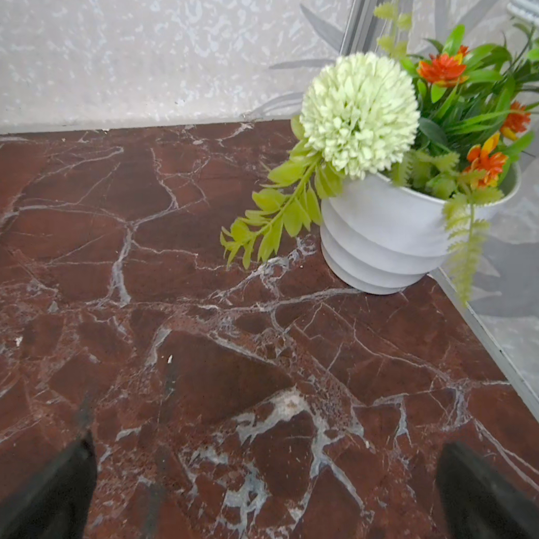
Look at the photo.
* **the flower pot at x=380, y=240 fingertip range:** 18 centimeters
